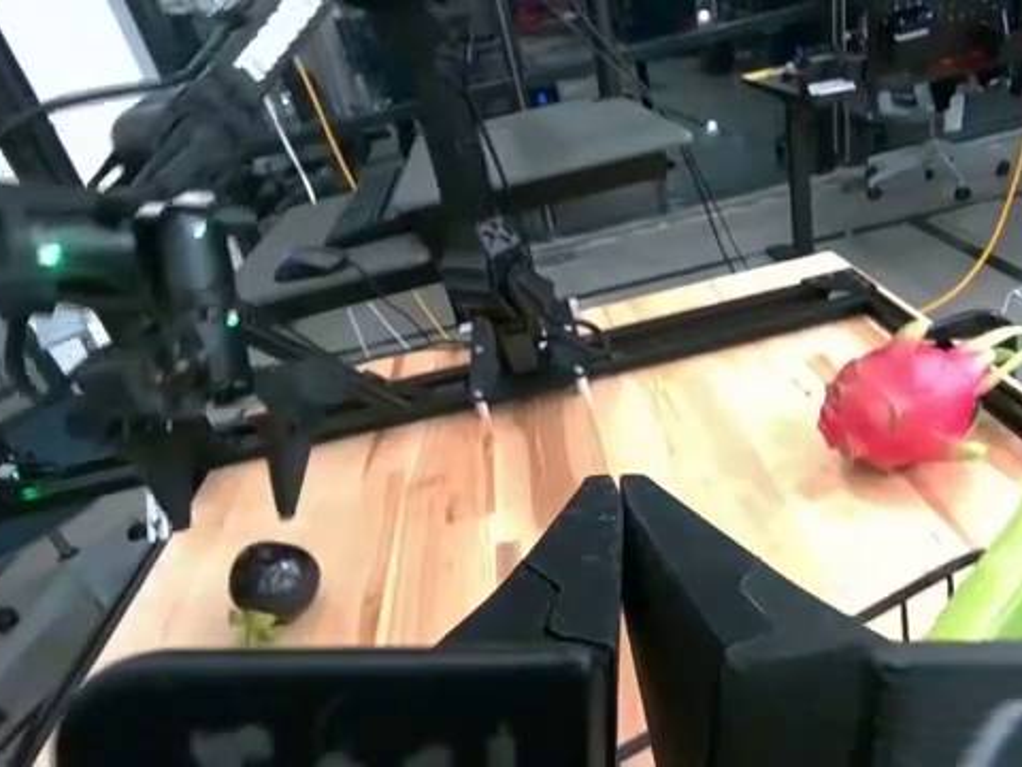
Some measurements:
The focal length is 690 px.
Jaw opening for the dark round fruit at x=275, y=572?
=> Maybe 6.1 cm.
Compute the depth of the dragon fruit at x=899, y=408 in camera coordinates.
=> Somewhere near 47.0 cm.
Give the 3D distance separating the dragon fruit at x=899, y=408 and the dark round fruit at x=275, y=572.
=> ~45.1 cm
